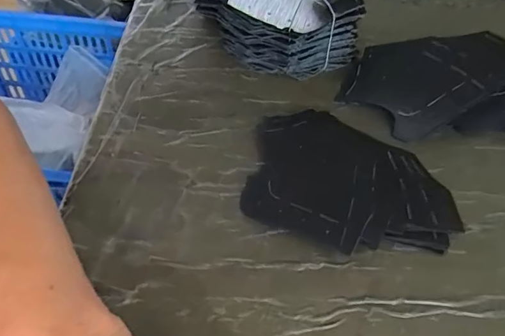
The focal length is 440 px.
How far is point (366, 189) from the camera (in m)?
0.360
